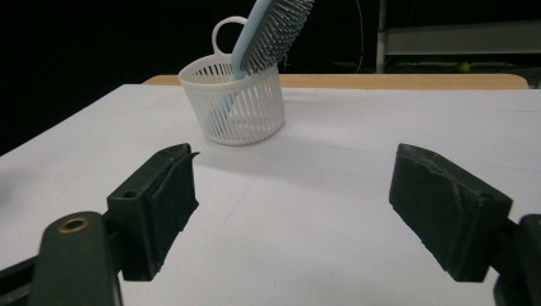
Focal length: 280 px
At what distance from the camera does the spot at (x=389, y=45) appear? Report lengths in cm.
154.9
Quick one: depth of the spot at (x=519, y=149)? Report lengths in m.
0.269
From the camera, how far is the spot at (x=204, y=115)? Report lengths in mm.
357
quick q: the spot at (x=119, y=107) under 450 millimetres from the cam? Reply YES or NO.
NO.
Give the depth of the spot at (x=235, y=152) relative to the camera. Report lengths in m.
0.365
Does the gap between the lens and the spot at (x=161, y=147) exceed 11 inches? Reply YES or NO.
YES.
